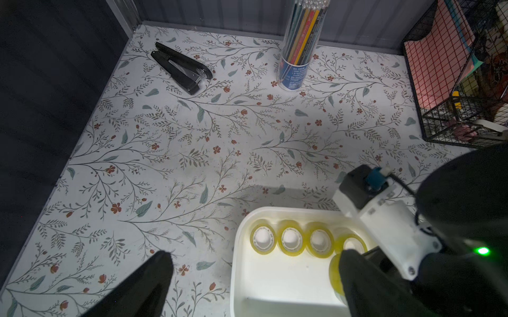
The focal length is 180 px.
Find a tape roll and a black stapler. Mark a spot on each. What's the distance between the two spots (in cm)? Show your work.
Tape roll: pixel (290, 232), depth ≈ 31.7 cm
Black stapler: pixel (186, 69), depth ≈ 41.9 cm
Gap across the image ≈ 39.0 cm
Depth gap = 41.9 - 31.7 = 10.2 cm
Distance = √(gap across the image² + depth gap²) = √(39.0² + 10.2²) = 40.3 cm
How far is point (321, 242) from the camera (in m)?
0.308
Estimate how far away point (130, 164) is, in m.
0.358
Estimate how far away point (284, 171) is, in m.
0.365
